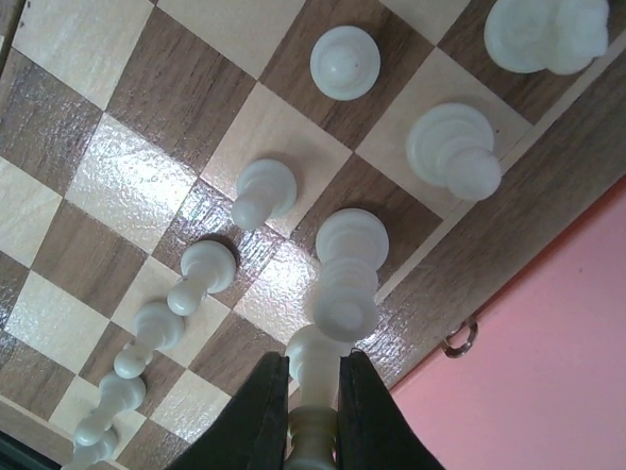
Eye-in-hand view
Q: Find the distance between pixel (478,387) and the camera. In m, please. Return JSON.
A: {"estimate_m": 0.154}
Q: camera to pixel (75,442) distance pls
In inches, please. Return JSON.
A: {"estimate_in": 6.1}
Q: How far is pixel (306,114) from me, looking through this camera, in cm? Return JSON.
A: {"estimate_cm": 10.3}
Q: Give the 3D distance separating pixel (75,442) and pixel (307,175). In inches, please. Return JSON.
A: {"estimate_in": 5.3}
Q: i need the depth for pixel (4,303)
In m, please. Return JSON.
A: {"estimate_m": 0.140}
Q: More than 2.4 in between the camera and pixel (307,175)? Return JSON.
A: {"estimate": true}
